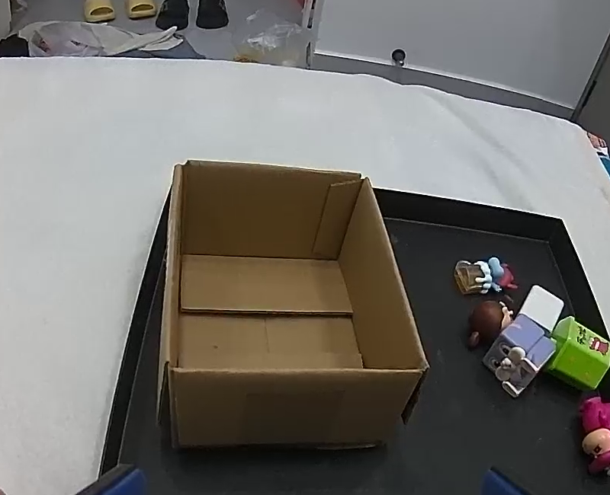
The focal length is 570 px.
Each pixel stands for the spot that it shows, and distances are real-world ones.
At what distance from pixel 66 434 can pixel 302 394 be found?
0.183m

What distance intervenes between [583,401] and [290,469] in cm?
25.1

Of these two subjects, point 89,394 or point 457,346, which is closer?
point 89,394

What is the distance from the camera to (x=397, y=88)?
0.797 m

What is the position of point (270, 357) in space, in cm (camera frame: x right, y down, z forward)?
(-2.6, 8.3, 42.3)

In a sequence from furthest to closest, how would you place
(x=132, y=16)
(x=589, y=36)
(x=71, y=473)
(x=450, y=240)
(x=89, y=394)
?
1. (x=132, y=16)
2. (x=589, y=36)
3. (x=450, y=240)
4. (x=89, y=394)
5. (x=71, y=473)

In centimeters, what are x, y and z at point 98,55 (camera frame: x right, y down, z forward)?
(-62.1, -60.6, 159.9)

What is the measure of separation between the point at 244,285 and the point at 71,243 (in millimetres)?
173

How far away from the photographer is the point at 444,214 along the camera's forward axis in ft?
1.879

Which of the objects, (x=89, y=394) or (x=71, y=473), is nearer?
(x=71, y=473)

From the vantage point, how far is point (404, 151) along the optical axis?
68.3 cm

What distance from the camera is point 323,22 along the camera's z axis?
1.657 metres

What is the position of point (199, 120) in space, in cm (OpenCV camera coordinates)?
(-12.6, -15.5, 66.9)

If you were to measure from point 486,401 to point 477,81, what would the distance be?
5.048ft

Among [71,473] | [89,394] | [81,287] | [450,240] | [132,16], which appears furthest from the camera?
[132,16]

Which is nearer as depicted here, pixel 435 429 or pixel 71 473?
pixel 71 473

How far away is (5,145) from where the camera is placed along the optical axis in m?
0.599

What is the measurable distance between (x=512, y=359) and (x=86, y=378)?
33.4cm

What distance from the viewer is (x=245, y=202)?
1.540 feet

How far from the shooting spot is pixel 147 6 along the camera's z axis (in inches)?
74.83

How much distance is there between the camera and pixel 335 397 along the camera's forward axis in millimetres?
323

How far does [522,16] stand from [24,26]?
5.643 feet

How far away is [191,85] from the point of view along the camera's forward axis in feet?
2.389
